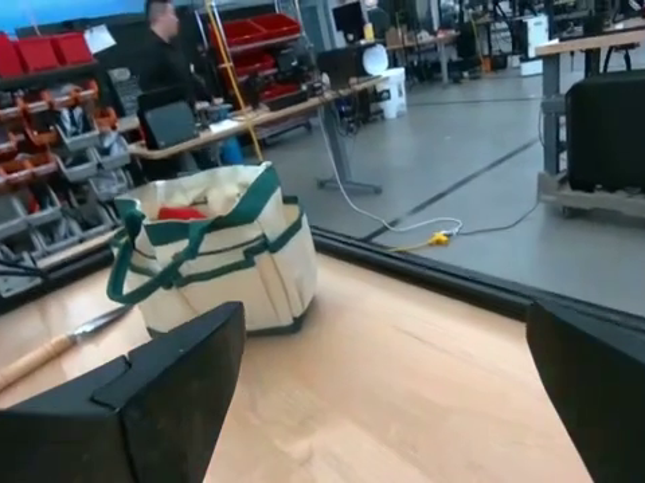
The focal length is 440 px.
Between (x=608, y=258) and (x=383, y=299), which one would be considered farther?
(x=608, y=258)

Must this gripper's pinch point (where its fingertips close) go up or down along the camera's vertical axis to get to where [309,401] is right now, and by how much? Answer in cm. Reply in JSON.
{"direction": "down", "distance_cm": 10.5}

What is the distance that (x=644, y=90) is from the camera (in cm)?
177.4

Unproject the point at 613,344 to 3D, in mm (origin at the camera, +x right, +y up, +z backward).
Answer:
(53, -19, -76)

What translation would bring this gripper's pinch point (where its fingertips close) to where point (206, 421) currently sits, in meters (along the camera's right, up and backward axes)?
(-0.038, -0.016, 0.023)

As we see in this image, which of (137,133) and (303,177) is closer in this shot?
(137,133)

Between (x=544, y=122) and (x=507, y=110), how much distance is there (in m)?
2.361

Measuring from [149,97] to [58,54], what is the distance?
1.322ft

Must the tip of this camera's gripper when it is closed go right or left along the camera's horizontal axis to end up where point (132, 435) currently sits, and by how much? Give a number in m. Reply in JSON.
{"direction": "left", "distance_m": 0.043}

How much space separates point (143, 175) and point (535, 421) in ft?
7.822

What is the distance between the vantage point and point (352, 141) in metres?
4.900

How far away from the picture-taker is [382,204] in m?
3.012

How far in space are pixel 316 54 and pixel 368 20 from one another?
2.640 meters

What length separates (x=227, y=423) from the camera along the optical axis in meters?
0.334

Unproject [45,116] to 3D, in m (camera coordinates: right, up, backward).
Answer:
(-1.255, 0.570, -2.015)

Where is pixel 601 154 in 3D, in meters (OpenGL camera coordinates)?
(1.349, 0.419, -2.030)

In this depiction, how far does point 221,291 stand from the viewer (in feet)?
1.263

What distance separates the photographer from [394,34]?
583.1 cm

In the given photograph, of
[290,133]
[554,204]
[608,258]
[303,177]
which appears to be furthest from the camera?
[290,133]

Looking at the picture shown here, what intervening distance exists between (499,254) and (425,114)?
3624 millimetres

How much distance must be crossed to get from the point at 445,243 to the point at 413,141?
227.8 cm

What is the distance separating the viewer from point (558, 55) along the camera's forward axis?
7.541 ft

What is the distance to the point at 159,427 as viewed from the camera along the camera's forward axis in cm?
6.9

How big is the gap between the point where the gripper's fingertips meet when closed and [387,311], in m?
0.315

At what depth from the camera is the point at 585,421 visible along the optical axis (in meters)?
0.082

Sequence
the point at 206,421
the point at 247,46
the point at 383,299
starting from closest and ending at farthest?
the point at 206,421, the point at 383,299, the point at 247,46

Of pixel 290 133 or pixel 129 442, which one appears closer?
pixel 129 442
